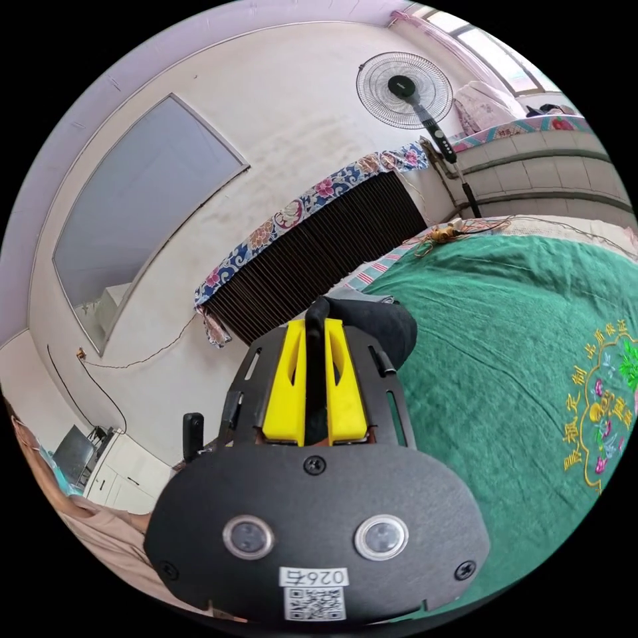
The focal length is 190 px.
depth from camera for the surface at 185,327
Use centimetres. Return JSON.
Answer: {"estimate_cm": 113.2}
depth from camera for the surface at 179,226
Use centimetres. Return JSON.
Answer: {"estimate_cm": 92.5}
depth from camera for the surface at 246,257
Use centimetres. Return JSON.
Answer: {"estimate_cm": 95.8}
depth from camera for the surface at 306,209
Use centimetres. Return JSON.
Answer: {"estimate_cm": 92.1}
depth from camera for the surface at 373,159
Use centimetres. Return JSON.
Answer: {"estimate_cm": 87.5}
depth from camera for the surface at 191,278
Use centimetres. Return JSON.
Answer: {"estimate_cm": 105.0}
